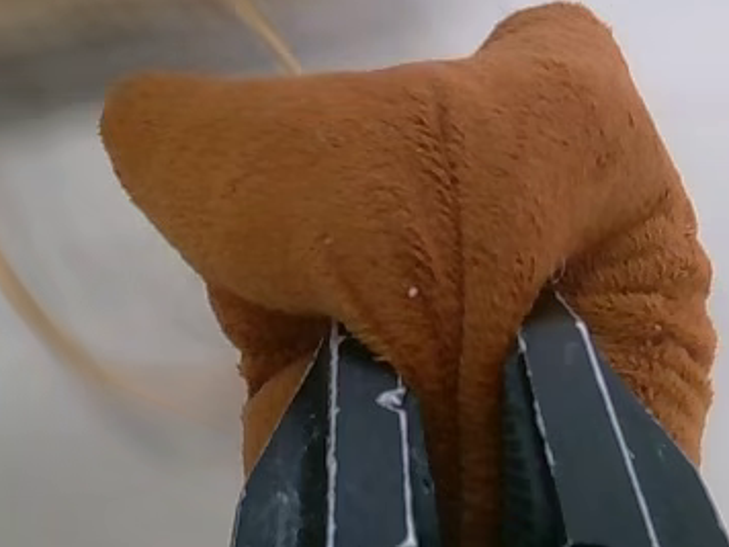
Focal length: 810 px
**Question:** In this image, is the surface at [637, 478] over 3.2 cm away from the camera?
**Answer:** yes

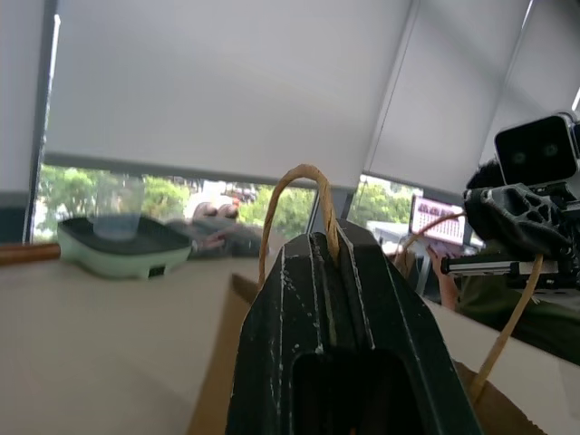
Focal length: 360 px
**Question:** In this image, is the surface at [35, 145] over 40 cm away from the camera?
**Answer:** yes

